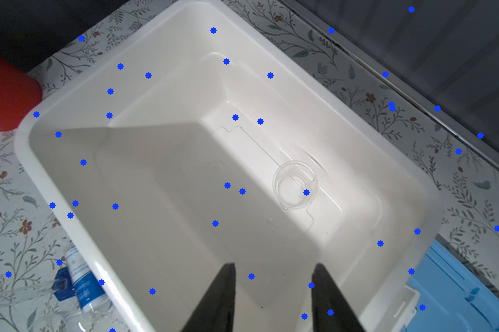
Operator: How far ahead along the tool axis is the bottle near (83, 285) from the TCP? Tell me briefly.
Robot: 13 cm along the approach axis.
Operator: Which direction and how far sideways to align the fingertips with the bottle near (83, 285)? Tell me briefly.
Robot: 25 cm to the left, more or less.
